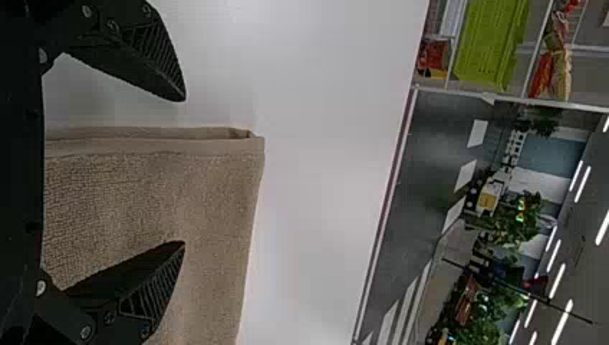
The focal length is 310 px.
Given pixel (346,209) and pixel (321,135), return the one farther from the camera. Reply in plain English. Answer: That would be pixel (346,209).
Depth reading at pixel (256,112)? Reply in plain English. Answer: Close to 11.5 in.
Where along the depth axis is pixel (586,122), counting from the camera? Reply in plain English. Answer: I'd say 445.8 in.
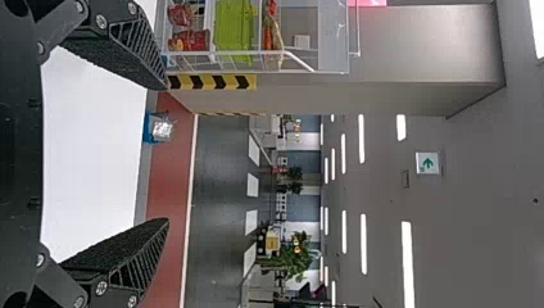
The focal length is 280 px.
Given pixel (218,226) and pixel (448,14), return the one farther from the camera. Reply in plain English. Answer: That would be pixel (218,226).
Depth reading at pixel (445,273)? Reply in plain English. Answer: Close to 113.7 in.
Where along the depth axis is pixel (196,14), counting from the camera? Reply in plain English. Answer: I'd say 92.1 in.
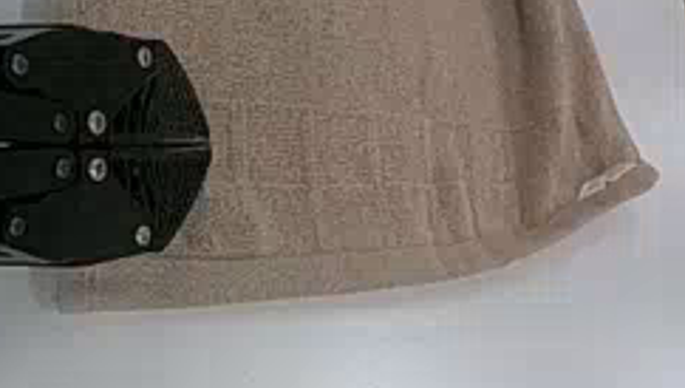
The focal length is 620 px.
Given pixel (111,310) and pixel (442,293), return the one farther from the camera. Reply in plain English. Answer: That would be pixel (442,293).
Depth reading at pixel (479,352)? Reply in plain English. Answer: Close to 11.2 in.
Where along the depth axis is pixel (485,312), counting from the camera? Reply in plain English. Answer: I'd say 11.4 in.
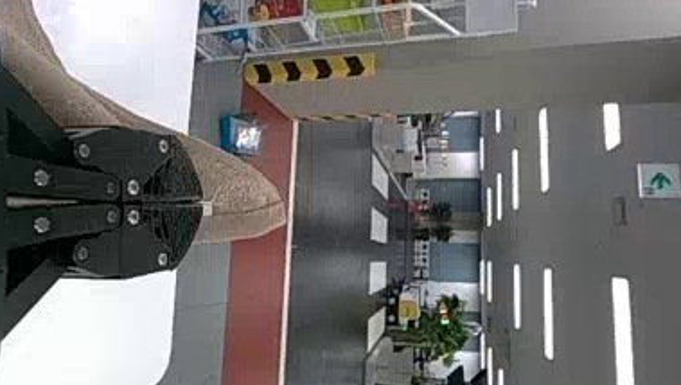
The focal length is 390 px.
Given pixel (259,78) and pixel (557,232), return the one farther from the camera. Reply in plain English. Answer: That would be pixel (557,232).
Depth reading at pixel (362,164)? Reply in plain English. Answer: Close to 235.1 in.
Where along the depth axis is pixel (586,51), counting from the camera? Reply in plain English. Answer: I'd say 76.9 in.
